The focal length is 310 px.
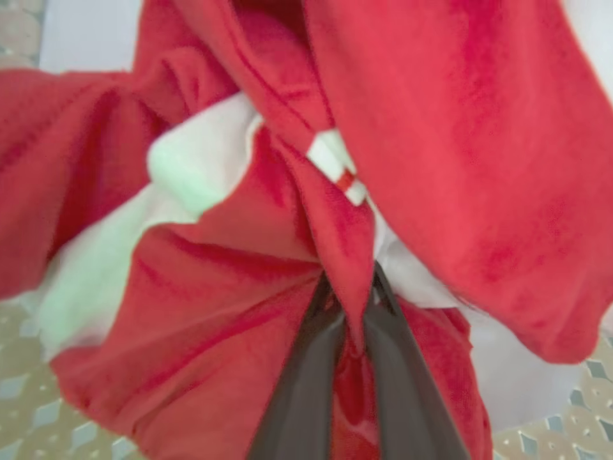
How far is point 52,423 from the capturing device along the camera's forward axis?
0.11 m

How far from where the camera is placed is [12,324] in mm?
111

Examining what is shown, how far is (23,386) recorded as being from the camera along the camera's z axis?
11.0 cm

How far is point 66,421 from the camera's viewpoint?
11.2 centimetres
